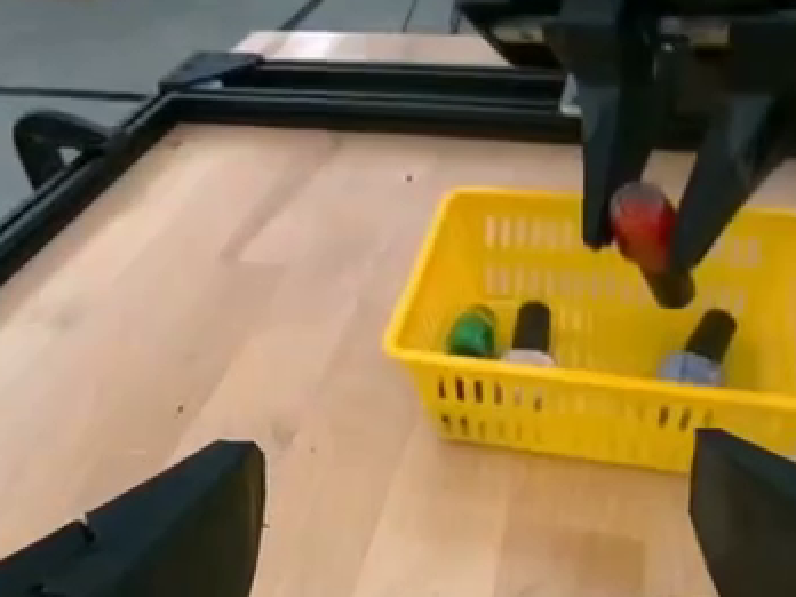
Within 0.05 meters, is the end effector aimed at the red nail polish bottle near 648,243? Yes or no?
No.
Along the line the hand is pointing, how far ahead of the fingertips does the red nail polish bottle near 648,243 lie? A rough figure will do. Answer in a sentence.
For the fingertips to be even with the red nail polish bottle near 648,243, the arm must advance 13 centimeters.
